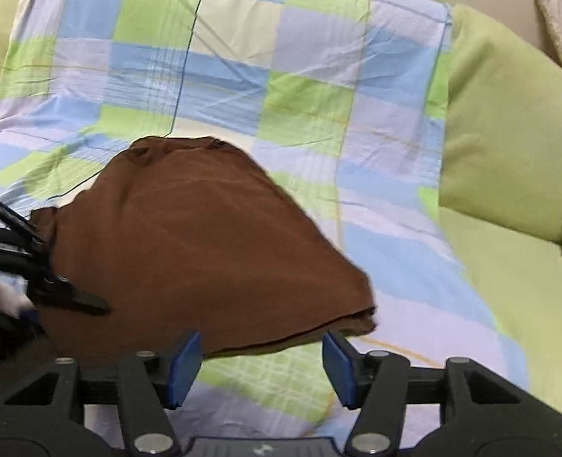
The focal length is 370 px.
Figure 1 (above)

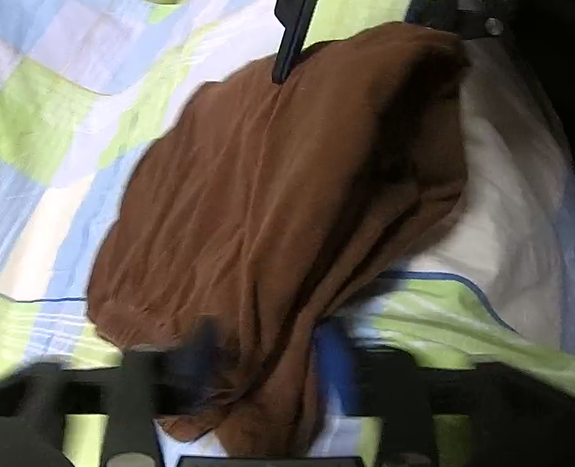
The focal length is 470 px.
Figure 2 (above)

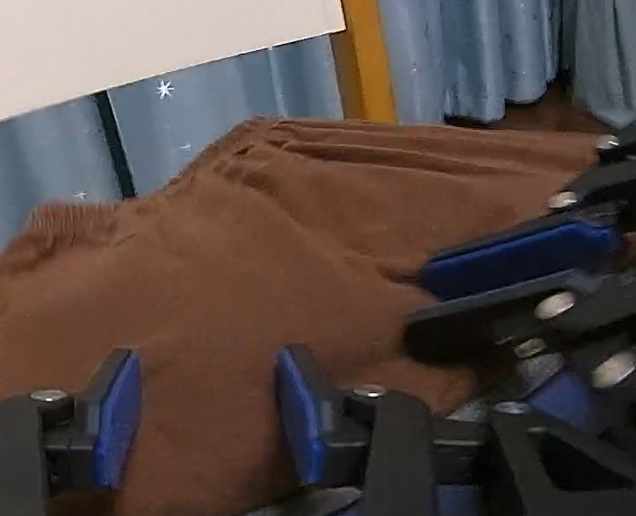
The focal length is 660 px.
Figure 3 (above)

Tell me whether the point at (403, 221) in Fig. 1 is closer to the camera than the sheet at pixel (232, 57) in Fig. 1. Yes.
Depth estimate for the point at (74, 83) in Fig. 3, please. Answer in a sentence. It's 38.5cm away.
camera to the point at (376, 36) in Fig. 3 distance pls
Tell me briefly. About 43.6cm from the camera.
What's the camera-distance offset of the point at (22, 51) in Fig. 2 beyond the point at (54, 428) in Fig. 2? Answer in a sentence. The point at (22, 51) in Fig. 2 is farther by 53.9cm.
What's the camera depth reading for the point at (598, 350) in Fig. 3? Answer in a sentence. The depth is 11.3cm.
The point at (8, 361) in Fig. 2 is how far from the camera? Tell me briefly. 46.5cm.
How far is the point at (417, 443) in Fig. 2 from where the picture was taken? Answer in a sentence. I'd say 6.6cm.
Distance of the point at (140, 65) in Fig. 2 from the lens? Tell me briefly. About 61.7cm from the camera.
